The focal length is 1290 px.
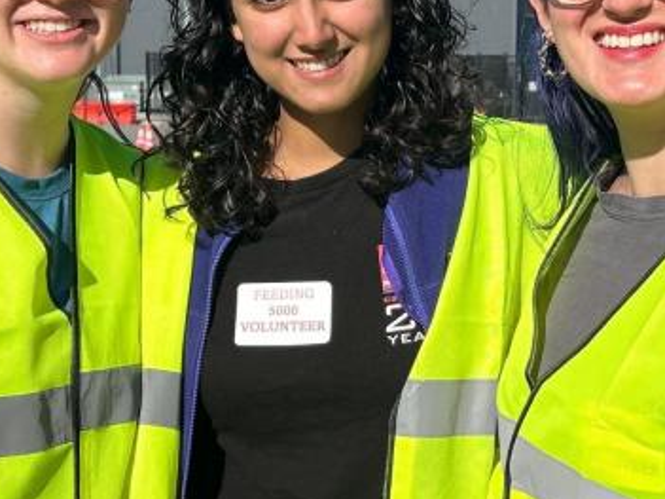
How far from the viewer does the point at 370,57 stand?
8.30ft

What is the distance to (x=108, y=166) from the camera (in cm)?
243

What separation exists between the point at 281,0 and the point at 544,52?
0.51m

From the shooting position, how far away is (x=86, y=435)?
86.3 inches

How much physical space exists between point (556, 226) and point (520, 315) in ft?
0.72

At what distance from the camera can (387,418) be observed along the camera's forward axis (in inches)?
93.7

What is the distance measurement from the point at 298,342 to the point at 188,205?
0.35 m

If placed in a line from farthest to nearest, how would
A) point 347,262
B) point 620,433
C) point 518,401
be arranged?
point 347,262, point 518,401, point 620,433

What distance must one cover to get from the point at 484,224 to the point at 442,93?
0.38 m

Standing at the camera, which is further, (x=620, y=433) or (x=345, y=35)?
(x=345, y=35)

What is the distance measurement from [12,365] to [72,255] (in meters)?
0.26

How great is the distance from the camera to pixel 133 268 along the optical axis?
239cm

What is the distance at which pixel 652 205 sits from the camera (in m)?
1.95

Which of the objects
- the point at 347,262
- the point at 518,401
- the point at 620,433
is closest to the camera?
the point at 620,433

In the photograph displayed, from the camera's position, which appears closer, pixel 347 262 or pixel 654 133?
pixel 654 133

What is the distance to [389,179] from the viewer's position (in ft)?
8.33

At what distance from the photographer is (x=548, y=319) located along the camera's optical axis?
2.05 metres

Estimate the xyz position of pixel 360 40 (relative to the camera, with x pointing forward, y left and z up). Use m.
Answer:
(2.51, -0.05, 0.40)

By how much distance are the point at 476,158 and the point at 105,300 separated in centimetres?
81

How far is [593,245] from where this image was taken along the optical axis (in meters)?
2.04

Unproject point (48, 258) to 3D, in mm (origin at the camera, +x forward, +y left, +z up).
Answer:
(2158, 478, -16)

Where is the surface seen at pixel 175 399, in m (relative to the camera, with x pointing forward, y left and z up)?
(2.36, 0.29, -0.27)

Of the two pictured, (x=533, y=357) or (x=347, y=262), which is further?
(x=347, y=262)
